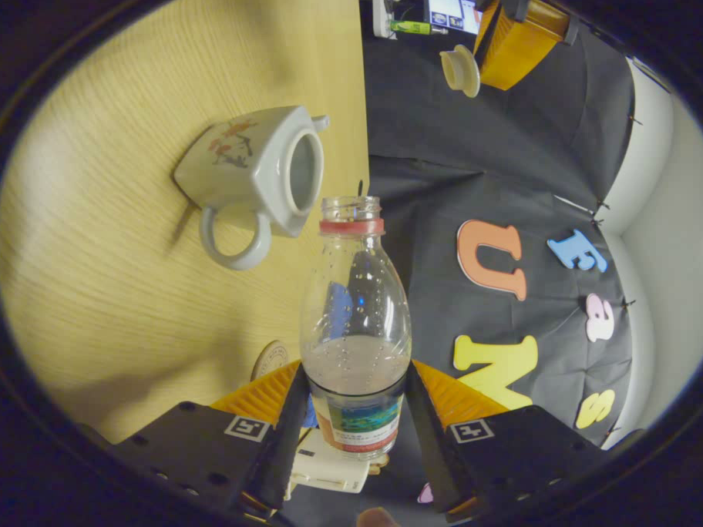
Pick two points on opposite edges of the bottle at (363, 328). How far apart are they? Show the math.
Physical size ≈ 5.0 cm
Edge pixels: (301, 328), (410, 328)
Size in the image = 410 − 301 = 109 px
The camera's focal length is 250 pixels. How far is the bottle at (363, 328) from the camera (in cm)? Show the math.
Distance = focal length × physical size / size in the image = 250 × 5.0 / 109 = 11.5 cm
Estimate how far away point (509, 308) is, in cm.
65.2
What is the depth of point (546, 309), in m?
0.641
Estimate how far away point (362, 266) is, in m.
0.105
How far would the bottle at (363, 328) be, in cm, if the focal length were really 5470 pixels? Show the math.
Distance = focal length × physical size / size in the image = 5470 × 5.0 / 109 = 250.9 cm
